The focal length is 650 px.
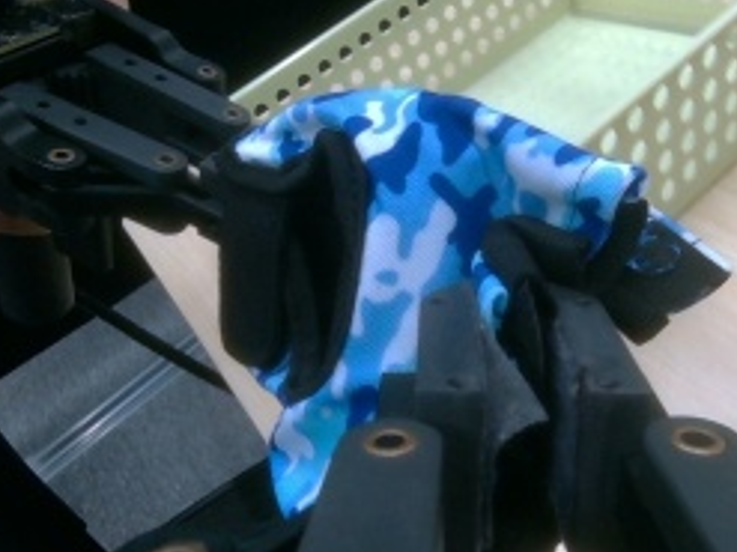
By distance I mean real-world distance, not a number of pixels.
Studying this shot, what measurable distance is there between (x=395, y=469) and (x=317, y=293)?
0.081 meters

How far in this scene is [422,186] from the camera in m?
0.096

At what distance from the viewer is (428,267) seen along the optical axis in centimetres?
9.6

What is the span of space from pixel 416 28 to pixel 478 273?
33.8cm

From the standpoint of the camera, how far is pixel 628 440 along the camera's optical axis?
69 millimetres

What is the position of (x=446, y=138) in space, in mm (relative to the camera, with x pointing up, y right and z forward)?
(20, 11, 94)

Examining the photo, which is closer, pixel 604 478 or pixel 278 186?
pixel 604 478

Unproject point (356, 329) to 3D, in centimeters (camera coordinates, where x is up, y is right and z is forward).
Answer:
(-0.8, -0.2, 10.1)

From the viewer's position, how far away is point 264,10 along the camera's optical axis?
110.1 centimetres

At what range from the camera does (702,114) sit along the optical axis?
254 millimetres

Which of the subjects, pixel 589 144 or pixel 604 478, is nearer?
pixel 604 478

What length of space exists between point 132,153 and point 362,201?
8.3 cm

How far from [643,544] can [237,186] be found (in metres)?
0.104

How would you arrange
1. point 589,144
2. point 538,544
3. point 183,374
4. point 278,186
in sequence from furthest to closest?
point 183,374, point 589,144, point 278,186, point 538,544

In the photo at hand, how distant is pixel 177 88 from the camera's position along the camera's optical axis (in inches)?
7.62

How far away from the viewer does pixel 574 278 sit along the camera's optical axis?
0.284ft

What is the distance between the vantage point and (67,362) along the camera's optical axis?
1551 millimetres

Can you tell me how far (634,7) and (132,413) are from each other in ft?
4.018

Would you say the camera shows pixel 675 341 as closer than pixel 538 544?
No

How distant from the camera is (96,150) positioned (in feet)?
0.528

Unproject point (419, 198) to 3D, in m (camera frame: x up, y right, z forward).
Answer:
(0.011, 0.008, 0.096)

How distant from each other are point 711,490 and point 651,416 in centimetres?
1.3

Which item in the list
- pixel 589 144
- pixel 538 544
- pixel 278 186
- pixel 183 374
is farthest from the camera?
pixel 183 374
